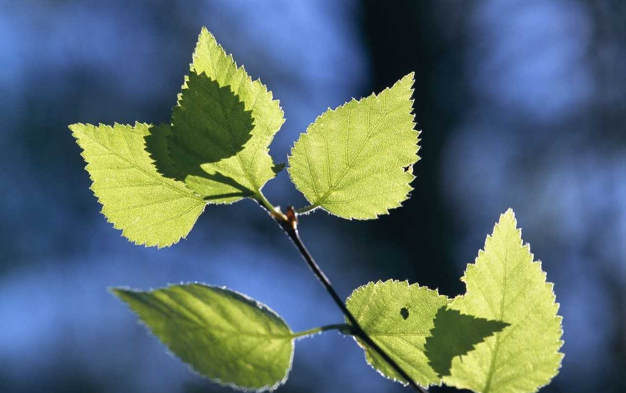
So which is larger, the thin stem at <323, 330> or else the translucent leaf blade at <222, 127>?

the translucent leaf blade

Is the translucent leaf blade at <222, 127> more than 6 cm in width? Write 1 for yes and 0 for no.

0

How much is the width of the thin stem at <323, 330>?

0.1 cm

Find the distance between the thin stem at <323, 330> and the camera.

19.5 cm

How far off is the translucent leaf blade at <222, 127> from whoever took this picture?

19.9 cm

